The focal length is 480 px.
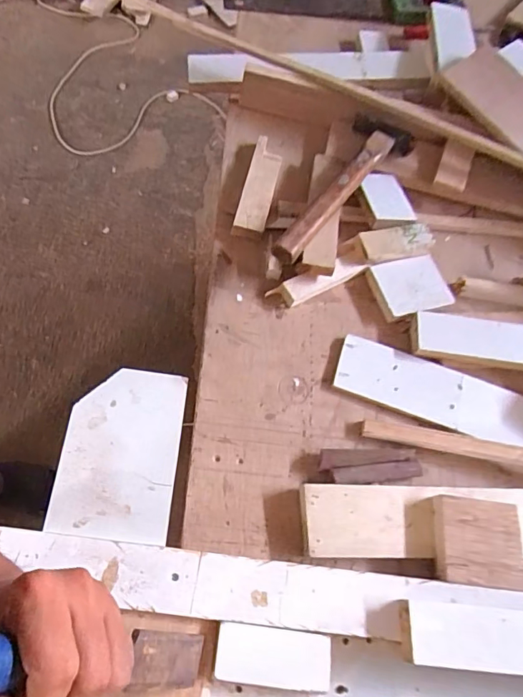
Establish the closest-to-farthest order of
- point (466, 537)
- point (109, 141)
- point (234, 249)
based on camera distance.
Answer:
point (466, 537), point (234, 249), point (109, 141)

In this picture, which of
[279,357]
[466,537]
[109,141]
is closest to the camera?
[466,537]

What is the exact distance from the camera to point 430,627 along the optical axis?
0.426 meters

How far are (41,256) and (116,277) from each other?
0.223m

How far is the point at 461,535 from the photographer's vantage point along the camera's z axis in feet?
1.608

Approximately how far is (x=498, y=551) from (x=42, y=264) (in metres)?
1.285

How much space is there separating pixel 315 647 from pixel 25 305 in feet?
3.858

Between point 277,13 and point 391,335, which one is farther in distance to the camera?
point 277,13

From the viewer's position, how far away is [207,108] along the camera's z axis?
170.1cm

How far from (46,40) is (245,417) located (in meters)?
1.734

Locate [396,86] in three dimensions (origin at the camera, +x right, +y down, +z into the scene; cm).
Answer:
(21.3, -42.5, 83.1)

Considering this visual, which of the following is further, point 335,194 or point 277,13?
point 277,13

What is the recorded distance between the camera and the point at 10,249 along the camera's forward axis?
1.331m

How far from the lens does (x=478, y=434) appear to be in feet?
1.887

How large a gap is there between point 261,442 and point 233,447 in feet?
0.104

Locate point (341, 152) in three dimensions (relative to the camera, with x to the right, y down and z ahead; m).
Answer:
(0.110, -0.281, 0.726)

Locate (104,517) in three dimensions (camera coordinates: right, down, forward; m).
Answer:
(-0.157, 0.168, 0.459)

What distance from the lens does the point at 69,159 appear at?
4.868 ft

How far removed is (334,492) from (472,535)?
0.135 m

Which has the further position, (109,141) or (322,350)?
(109,141)

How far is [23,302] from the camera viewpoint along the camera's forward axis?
4.213ft

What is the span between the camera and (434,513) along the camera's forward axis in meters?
0.498

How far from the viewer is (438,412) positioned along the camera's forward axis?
0.576m
